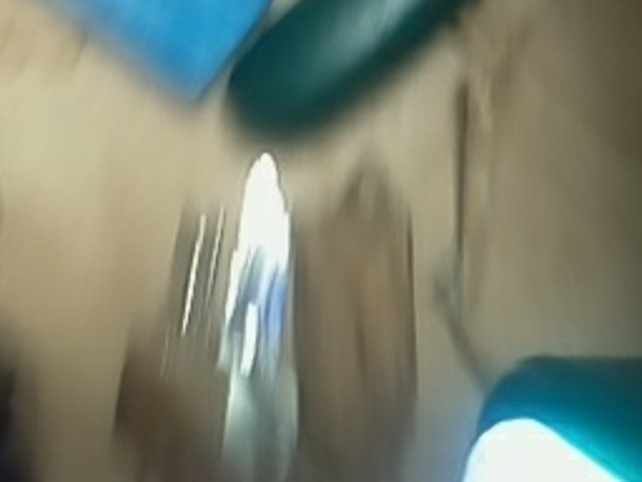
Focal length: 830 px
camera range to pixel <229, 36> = 16 cm
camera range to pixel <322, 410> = 17 cm
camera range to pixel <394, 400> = 18 cm
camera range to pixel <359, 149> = 17 cm
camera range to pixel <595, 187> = 18 cm
